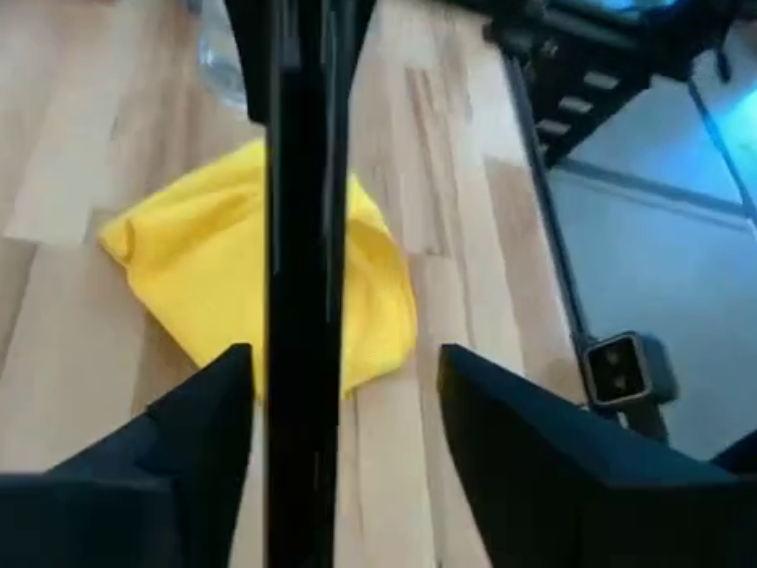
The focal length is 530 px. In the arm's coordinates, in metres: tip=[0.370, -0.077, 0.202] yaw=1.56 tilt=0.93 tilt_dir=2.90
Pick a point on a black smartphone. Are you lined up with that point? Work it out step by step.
Black smartphone: pixel (303, 178)
Going straight down, the gripper lands at: (213, 510)
Error right in the image ~ -0.022 m, ignoring height (the point only appears right of the landing spot because of the viewpoint)
Error up in the image ~ 0.012 m
Image right, in the arm's axes = (cos(yaw), sin(yaw)) = (cos(1.56), sin(1.56)) = (0.011, 1.000)
Image up, in the arm's axes = (-sin(yaw), cos(yaw)) = (-1.000, 0.011)
Move = error right * image right + error up * image up = -0.022 * (0.011, 1.000) + 0.012 * (-1.000, 0.011) = (-0.012, -0.022) m
Target = tip + move = (0.370, -0.077) + (-0.012, -0.022) = (0.358, -0.099) m
Length of the move = sqrt((-0.012)**2 + (-0.022)**2) = 0.025 m
Lined up (within 0.02 m)? 0.025 >= 0.02, so no
